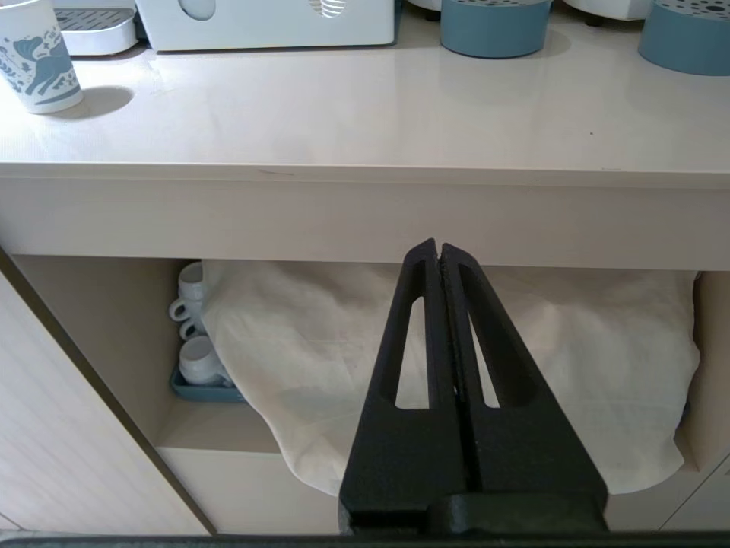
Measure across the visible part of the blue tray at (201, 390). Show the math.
Real size: about 10.8 cm
Endpoints: (170, 379), (235, 402)
Size in the image = sqrt((235 - 170)^2 + (402 - 379)^2) = 69 px
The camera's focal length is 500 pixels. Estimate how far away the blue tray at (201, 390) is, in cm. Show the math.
Depth = focal length * real size / size in the image = 500 * 10.8 / 69 = 78.3 cm
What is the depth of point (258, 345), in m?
0.711
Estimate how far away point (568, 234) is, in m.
0.411
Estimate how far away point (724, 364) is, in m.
0.649
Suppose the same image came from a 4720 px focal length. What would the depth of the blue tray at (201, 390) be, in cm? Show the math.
Depth = focal length * real size / size in the image = 4720 * 10.8 / 69 = 738.8 cm
